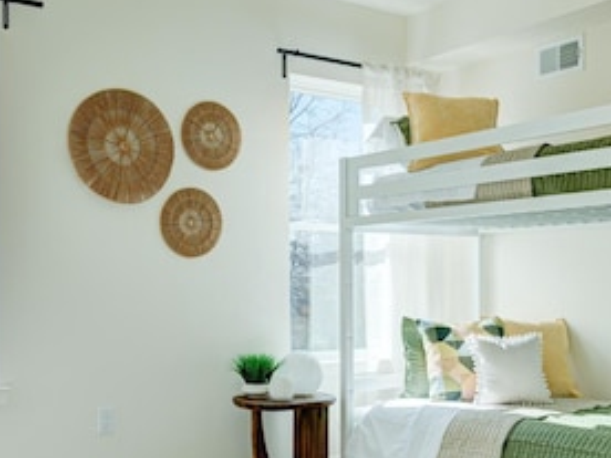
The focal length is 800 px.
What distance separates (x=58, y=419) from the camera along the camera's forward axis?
134 inches

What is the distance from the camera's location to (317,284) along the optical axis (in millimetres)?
4412

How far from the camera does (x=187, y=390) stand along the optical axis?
380 centimetres

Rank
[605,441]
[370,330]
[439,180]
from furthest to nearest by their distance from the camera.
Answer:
[370,330] > [439,180] > [605,441]

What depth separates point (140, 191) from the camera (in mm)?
3709

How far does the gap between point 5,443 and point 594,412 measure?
253 cm

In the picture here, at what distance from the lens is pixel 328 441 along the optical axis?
3.93 metres

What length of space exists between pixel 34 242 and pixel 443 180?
181cm

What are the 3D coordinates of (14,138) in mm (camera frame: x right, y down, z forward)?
(-1245, -383, 3378)

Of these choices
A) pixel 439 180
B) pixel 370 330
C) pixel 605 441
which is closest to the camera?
pixel 605 441

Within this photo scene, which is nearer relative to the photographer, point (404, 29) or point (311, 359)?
point (311, 359)

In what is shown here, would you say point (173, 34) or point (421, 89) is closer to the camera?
point (173, 34)

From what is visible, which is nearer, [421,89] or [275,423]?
[275,423]

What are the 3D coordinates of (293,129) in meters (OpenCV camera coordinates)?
(-0.07, -0.54, 4.40)

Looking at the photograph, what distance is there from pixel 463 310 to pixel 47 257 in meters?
2.47

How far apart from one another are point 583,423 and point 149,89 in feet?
7.90

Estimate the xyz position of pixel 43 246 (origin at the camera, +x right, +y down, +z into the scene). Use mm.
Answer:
(-1145, 80, 3423)

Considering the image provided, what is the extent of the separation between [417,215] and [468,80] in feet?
4.76

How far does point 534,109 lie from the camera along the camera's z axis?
176 inches

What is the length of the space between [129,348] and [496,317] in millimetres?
2000

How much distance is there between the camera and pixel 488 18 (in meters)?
4.35

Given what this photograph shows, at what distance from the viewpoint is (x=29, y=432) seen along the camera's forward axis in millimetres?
3313

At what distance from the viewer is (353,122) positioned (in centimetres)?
464
